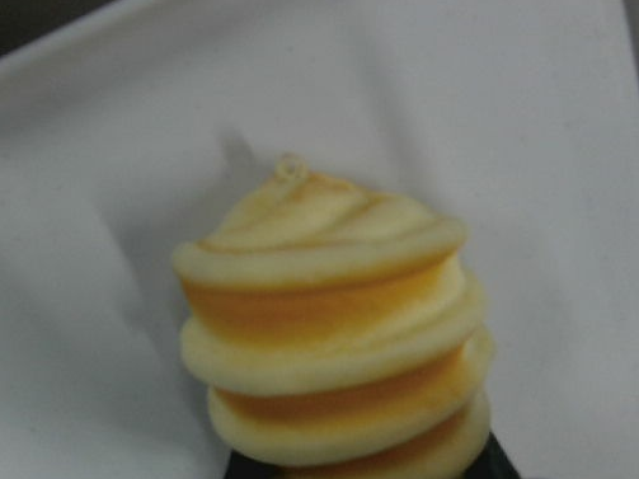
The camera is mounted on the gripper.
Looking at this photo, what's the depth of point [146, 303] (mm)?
I'd estimate 143 mm.
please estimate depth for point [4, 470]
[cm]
Close to 16.0 cm.
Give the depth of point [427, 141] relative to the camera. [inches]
Close to 5.2 in.
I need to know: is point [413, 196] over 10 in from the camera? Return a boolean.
False
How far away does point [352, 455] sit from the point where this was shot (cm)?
It's about 11.4 cm away.
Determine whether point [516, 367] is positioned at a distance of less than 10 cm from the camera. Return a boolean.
False
